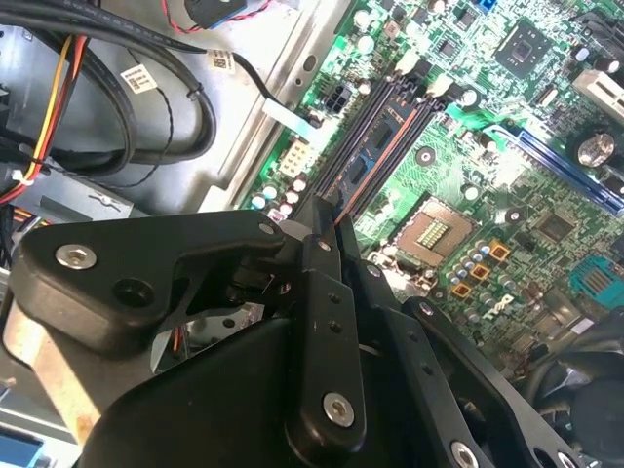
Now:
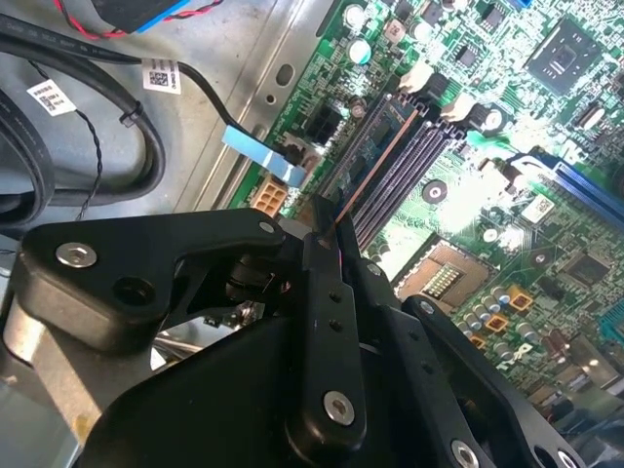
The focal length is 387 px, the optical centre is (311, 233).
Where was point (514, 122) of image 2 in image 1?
[487, 100]
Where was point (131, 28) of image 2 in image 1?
[206, 26]
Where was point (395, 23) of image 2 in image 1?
[392, 24]
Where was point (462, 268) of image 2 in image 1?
[450, 222]
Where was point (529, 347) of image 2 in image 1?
[511, 298]
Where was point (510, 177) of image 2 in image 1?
[485, 145]
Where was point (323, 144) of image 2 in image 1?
[337, 116]
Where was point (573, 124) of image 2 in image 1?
[534, 102]
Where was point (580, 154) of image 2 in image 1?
[542, 127]
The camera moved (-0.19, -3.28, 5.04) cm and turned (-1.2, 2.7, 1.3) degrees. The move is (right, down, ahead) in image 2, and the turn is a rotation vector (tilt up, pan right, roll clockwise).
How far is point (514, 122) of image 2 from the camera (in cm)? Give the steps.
Same point in image 1: (487, 100)
Lens distortion: small
With the camera's turn undone = (487, 100) rotated by (1.2, -2.7, -1.3) degrees = (464, 90)
Shift in x = 464 - 514 = -50 px
Pixels from centre = 464 - 311 = 153 px
Depth = (focal length * move right - pixels from centre * move ahead) / shift = (387 * (-0.19) - 153 * 5.04) / (-50) = (-73.53 - 771.12) / (-50) = -844.65 / (-50) = 16.9 cm
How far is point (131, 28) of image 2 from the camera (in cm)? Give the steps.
Same point in image 1: (206, 26)
Lens distortion: small
With the camera's turn undone = (206, 26) rotated by (1.2, -2.7, -1.3) degrees = (180, 15)
Shift in x = 180 - 131 = 49 px
Pixels from centre = 180 - 311 = -131 px
Depth = (focal length * move right - pixels from centre * move ahead) / shift = (387 * (-0.19) - (-131) * 5.04) / 49 = (-73.53 - (-660.24)) / 49 = 586.71 / 49 = 12.0 cm
